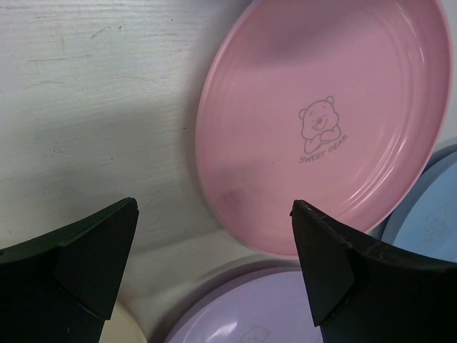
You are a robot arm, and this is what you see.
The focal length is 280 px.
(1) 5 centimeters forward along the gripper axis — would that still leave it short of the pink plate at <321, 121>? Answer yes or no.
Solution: yes
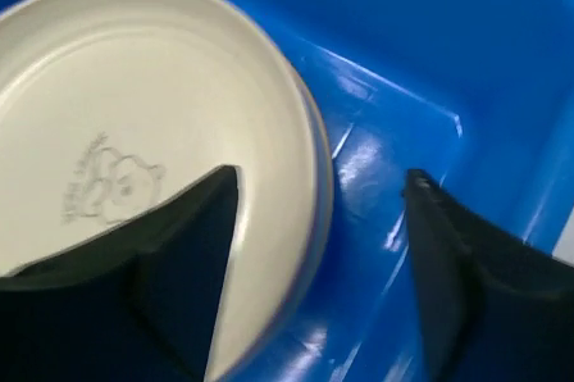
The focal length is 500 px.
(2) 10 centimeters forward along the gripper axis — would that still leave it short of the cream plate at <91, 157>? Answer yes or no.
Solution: no
